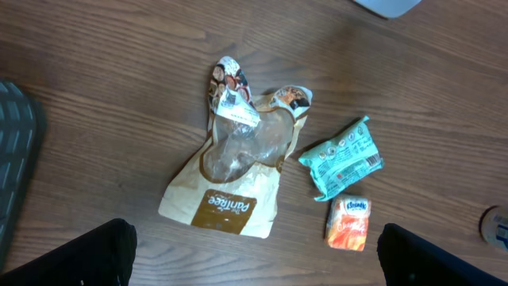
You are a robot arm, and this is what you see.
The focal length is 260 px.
Question: For the fingertips, which is closer: the cream bag located at (219,198) or the teal packet located at (344,158)? Reply in plain English.
Answer: The cream bag is closer.

